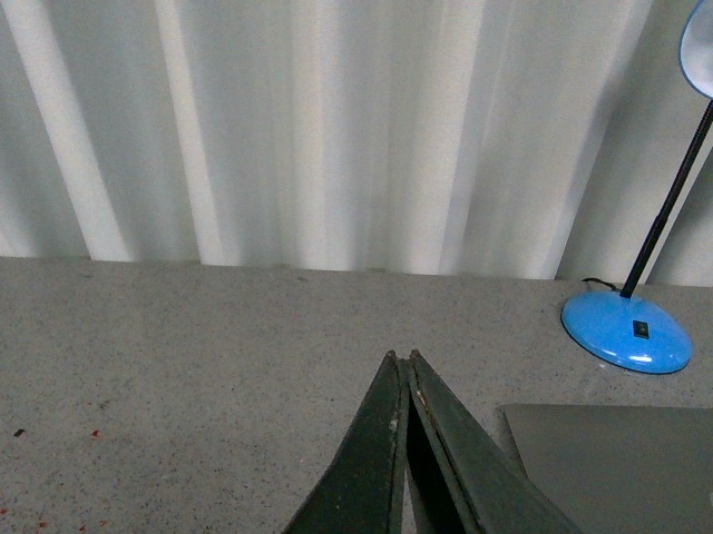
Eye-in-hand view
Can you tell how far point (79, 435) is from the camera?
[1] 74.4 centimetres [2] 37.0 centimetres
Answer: 2
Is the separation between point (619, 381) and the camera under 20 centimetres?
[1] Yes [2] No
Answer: 2
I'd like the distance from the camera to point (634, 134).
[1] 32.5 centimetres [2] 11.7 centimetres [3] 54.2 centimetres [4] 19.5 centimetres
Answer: 3
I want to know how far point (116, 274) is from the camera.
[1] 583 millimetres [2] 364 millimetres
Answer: 1
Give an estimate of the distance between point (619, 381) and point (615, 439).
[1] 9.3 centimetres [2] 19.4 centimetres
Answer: 1
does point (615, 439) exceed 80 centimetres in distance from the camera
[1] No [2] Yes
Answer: 1
